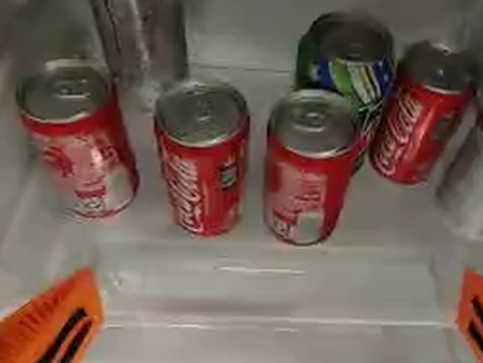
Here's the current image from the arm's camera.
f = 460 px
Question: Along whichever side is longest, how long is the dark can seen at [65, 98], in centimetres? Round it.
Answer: 11 centimetres

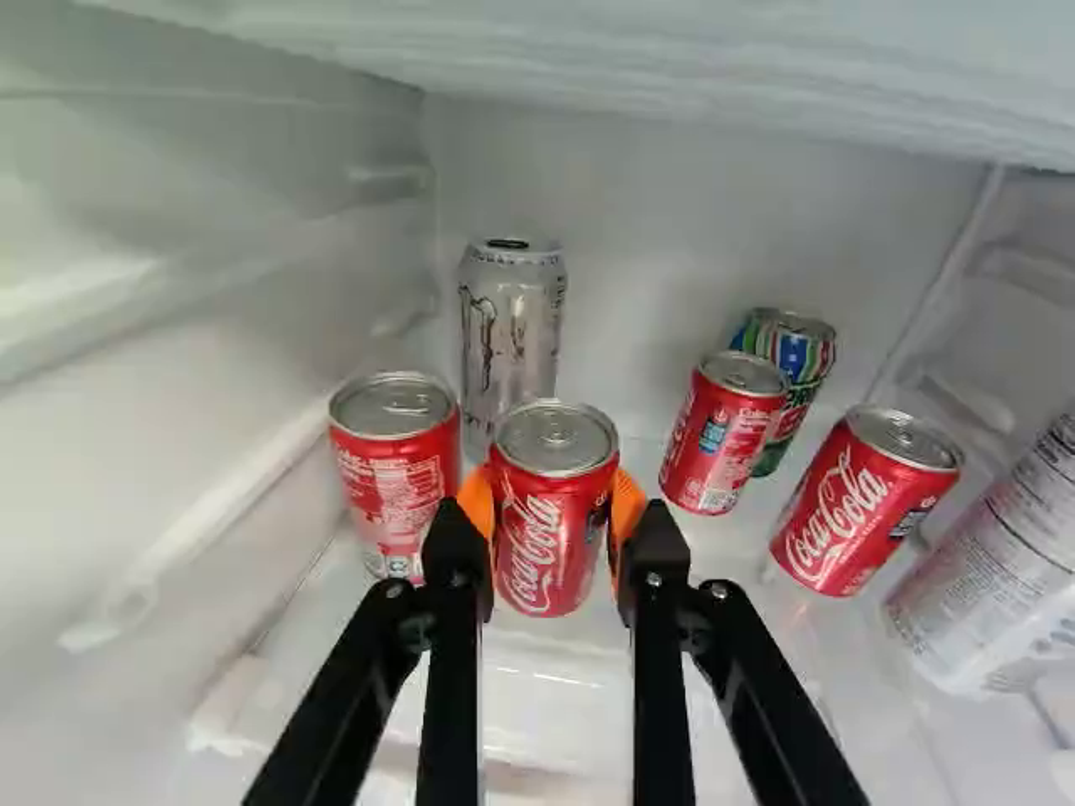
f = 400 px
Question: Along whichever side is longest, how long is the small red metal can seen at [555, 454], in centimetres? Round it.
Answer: 8 centimetres

